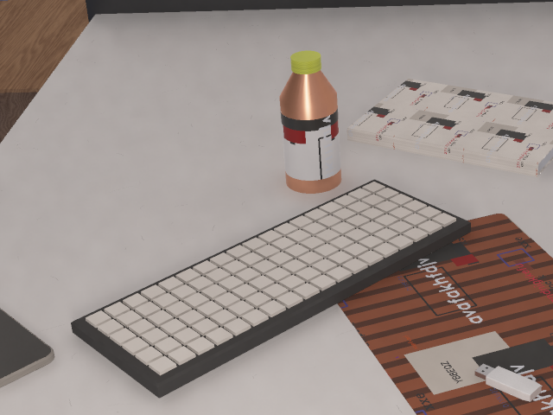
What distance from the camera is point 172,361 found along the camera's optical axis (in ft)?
3.22

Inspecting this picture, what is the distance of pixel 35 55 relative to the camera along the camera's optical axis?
1968 millimetres

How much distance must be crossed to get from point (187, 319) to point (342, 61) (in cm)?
61.7

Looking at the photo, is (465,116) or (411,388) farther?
(465,116)

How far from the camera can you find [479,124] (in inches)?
52.62

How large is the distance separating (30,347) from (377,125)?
495mm

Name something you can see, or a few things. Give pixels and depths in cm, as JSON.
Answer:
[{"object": "plug", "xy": [509, 382], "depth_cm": 94.2}]

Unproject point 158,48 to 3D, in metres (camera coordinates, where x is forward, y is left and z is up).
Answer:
(1.651, 0.158, 0.212)

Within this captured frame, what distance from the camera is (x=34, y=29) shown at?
2.08m

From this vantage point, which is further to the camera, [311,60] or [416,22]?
[416,22]

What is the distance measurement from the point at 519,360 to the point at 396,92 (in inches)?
20.48

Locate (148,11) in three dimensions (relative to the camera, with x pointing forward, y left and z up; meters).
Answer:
(1.782, 0.186, 0.283)

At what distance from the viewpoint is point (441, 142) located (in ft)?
4.28

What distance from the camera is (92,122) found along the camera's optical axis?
1453 millimetres

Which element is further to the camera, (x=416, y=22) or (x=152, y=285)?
(x=416, y=22)

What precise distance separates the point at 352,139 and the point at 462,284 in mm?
317

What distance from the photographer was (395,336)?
1.02 m

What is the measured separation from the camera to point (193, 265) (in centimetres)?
111.7
